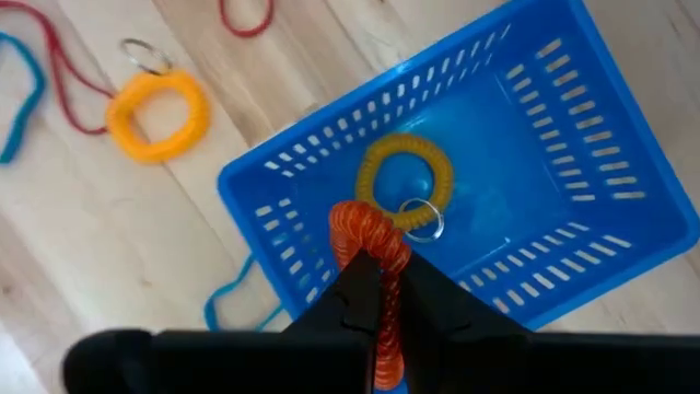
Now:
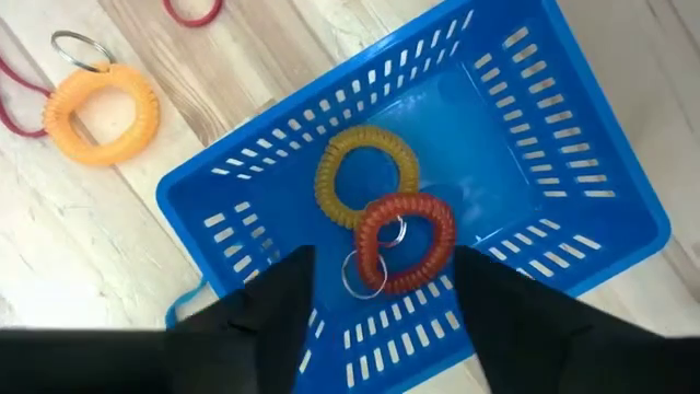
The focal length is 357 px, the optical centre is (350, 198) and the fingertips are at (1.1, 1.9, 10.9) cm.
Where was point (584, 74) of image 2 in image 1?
[615, 80]
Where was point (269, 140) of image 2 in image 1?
[317, 138]
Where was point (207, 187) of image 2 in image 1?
[258, 180]
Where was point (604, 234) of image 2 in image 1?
[633, 233]
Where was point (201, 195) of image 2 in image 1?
[254, 186]
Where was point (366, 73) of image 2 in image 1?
[411, 79]
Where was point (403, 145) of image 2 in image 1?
[437, 150]
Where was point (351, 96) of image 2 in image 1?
[394, 100]
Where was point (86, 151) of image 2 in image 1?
[140, 148]
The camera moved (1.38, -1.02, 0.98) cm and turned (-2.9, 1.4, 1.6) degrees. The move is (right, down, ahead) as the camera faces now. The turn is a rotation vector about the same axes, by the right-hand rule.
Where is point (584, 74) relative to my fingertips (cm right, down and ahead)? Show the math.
In image 1: (615, 80)
Lens distortion: small
Corrected for the turn = (615, 80) rotated by (2.9, -1.4, -1.6) degrees = (603, 55)
Parallax in x = 603 - 584 = 19 px
Pixels from centre = 603 - 350 = 253 px
Depth = (focal length · move right - pixels from centre · move ahead) / parallax = (357 · 1.38 - 253 · 0.98) / 19 = (492.66 - 247.94) / 19 = 244.72 / 19 = 12.9 cm
Right of the camera = (x - centre x) · depth / focal length = (584 - 350) · 12.9 / 357 = 8.5 cm
Down from the camera = (y - centre y) · depth / focal length = (74 - 198) · 12.9 / 357 = -4.5 cm
From the fingertips = (right, down, depth) - fingertips = (8.5, -4.5, 12.9) - (1.1, 1.9, 10.9) = (7.4, -6.4, 2.0) cm
Would closing now pinch that exact spot? no
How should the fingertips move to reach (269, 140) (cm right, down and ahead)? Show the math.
In image 1: (317, 138)
Lens distortion: small
Corrected for the turn = (317, 138) rotated by (2.9, -1.4, -1.6) degrees = (306, 120)
Parallax in x = 306 - 269 = 37 px
Pixels from centre = 306 - 350 = -44 px
Depth = (focal length · move right - pixels from centre · move ahead) / parallax = (357 · 1.38 - (-44) · 0.98) / 37 = (492.66 - (-43.12)) / 37 = 535.78 / 37 = 14.5 cm
Right of the camera = (x - centre x) · depth / focal length = (269 - 350) · 14.5 / 357 = -3.3 cm
Down from the camera = (y - centre y) · depth / focal length = (140 - 198) · 14.5 / 357 = -2.4 cm
From the fingertips = (right, down, depth) - fingertips = (-3.3, -2.4, 14.5) - (1.1, 1.9, 10.9) = (-4.4, -4.3, 3.6) cm
Would closing now pinch that exact spot? no
